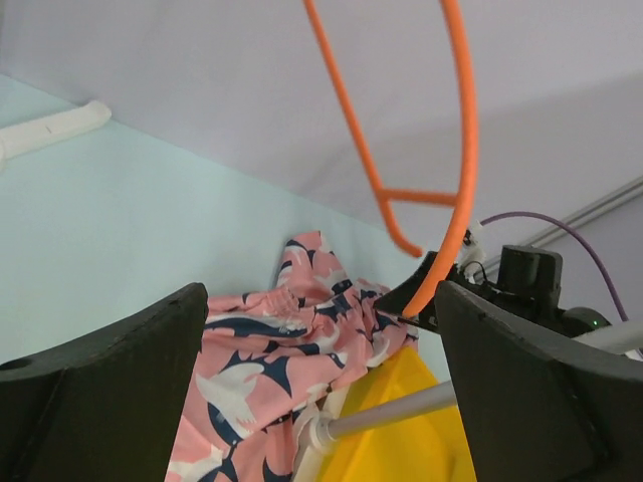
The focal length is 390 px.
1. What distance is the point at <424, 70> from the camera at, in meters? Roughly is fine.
0.59 meters.
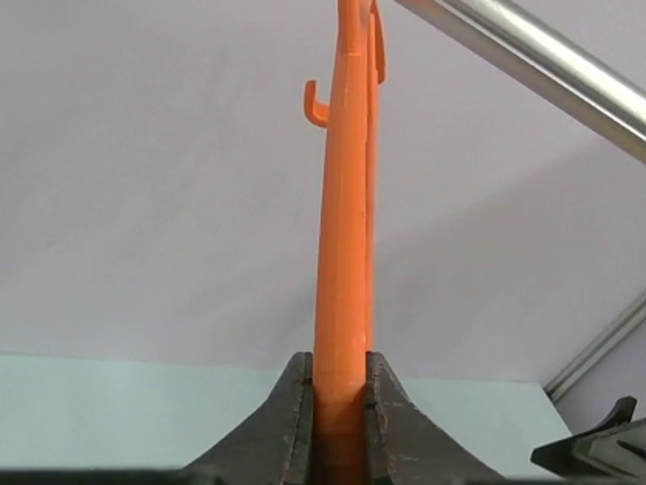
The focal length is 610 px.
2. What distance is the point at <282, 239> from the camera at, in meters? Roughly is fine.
0.67 meters.
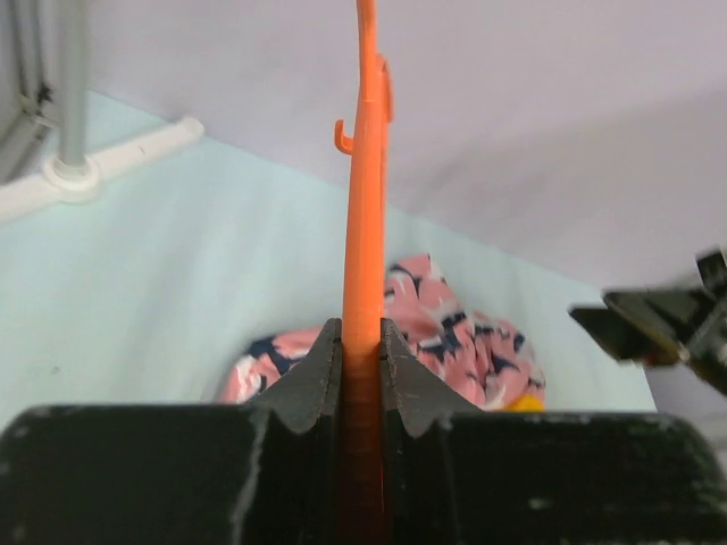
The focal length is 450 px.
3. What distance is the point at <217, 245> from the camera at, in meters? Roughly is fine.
0.57 meters.
